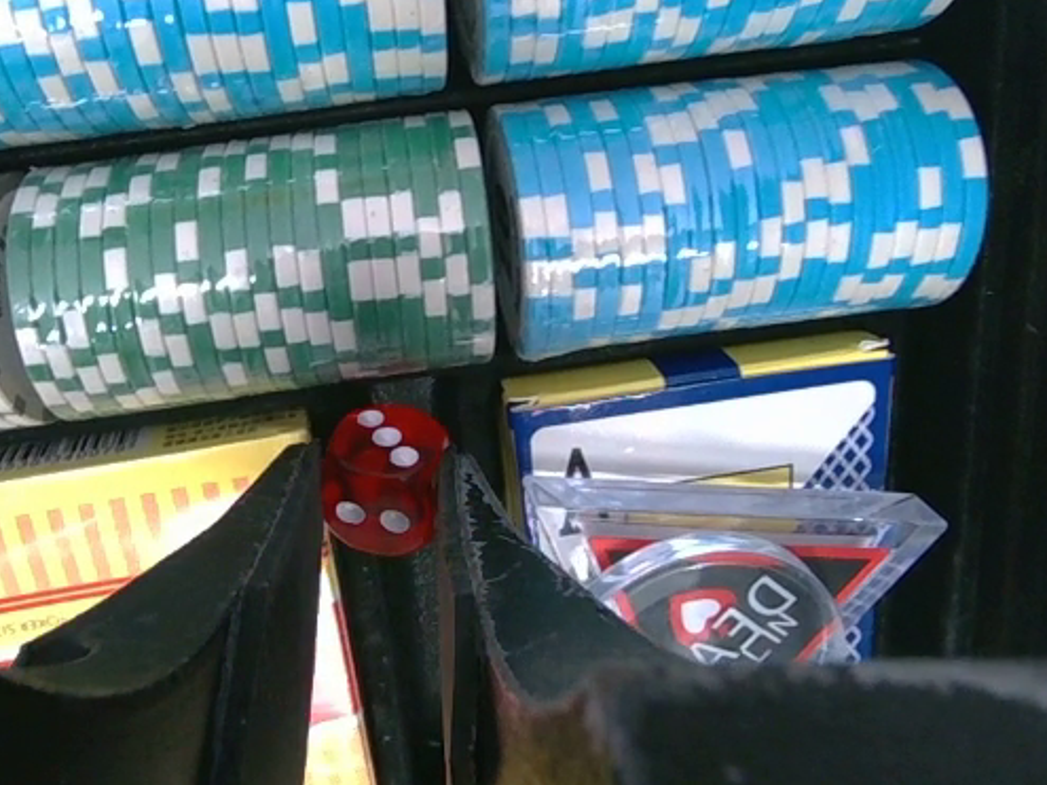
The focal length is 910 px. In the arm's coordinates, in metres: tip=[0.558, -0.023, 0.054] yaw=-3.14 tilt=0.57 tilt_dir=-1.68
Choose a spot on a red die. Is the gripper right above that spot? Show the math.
Red die: pixel (386, 445)
Going straight down, the gripper lands at: (379, 463)
Offset right in the image ≈ 0.001 m
Offset up in the image ≈ 0.003 m
Image right, in the arm's axes = (cos(yaw), sin(yaw)) = (cos(-3.14), sin(-3.14)) = (-1.000, -0.002)
Image up, in the arm's axes = (-sin(yaw), cos(yaw)) = (0.002, -1.000)
Move = offset right * image right + offset up * image up = 0.001 * (-1.000, -0.002) + 0.003 * (0.002, -1.000) = (-0.001, -0.003) m
Goal = tip + move = (0.558, -0.023) + (-0.001, -0.003) = (0.557, -0.026) m
Length of the move = sqrt((-0.001)^2 + (-0.003)^2) = 0.003 m
Lined up (within 0.02 m)? 0.003 < 0.02, so yes
